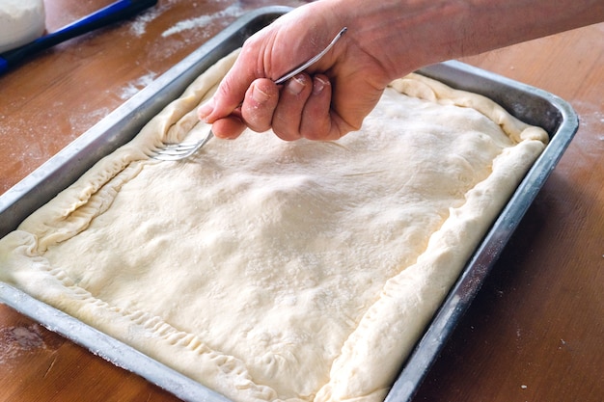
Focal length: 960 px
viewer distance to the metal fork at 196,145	0.70 meters
